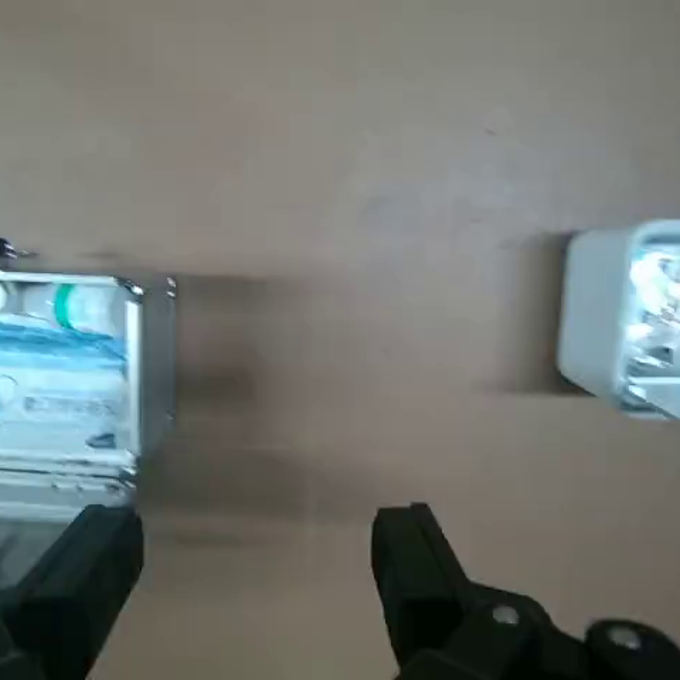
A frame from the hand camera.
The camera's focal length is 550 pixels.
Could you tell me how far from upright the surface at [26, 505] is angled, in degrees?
Around 59 degrees
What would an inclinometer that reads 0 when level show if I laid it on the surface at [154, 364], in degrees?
Around 90 degrees
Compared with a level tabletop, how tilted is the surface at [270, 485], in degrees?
Around 0 degrees
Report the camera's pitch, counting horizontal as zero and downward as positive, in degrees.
Around 80 degrees
